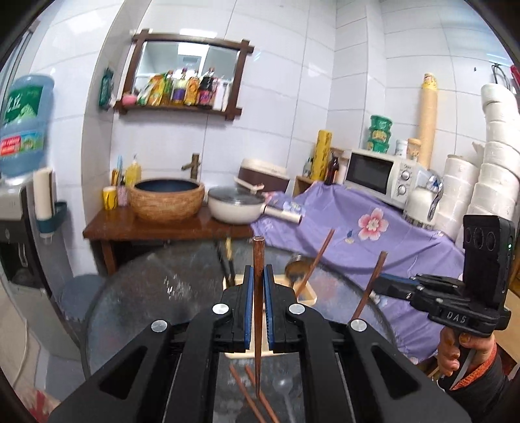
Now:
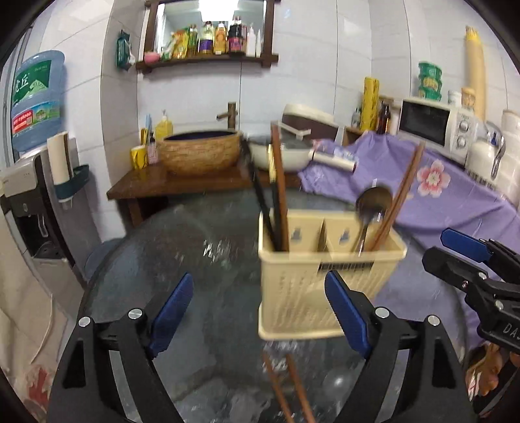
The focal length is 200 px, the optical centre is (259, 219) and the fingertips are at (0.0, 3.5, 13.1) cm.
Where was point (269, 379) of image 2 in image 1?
[239, 389]
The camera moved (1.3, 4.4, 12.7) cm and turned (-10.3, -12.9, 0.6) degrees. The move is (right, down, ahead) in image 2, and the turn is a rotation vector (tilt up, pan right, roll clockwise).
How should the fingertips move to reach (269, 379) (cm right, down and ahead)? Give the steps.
Match in image 1: (239, 389)
Lens distortion: too large to triangulate
Depth by eye ~ 18.4 cm
Right of the camera ~ 1.2 cm
Down from the camera ~ 19.5 cm
Offset = (right, down, depth) - fingertips = (1.2, 19.5, 18.4) - (0.0, 3.5, 13.1) = (1.2, 16.0, 5.3) cm
Between the fingers? no
